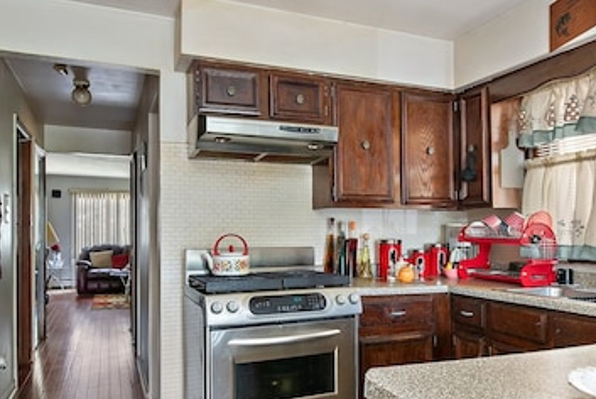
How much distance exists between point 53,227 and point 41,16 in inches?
372

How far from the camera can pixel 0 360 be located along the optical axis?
3760mm

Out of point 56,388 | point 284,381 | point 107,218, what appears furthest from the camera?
point 107,218

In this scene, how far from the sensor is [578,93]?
9.47 ft

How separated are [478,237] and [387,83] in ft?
3.58

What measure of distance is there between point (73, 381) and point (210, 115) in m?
2.73

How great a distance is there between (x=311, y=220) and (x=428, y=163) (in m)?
0.83

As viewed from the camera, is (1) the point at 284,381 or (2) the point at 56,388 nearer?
(1) the point at 284,381

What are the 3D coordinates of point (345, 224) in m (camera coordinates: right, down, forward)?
(0.32, 0.16, 3.55)

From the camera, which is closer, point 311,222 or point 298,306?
point 298,306

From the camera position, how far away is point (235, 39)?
3054 millimetres

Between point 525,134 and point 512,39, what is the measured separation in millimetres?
554

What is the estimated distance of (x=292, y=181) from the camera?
3.45m

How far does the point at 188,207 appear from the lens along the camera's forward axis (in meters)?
3.20

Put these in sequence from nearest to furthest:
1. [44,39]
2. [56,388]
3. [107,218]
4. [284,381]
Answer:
[284,381]
[44,39]
[56,388]
[107,218]

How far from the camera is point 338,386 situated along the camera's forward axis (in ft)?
8.73

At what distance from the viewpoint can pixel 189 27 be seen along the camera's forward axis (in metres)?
2.99

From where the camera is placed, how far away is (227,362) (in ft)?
8.09

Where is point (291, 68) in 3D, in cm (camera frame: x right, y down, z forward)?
(-3, -73, 315)

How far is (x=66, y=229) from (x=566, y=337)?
11.3m

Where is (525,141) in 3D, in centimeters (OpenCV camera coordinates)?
(138, -35, 321)

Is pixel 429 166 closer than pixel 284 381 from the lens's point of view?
No

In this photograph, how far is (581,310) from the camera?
2094mm
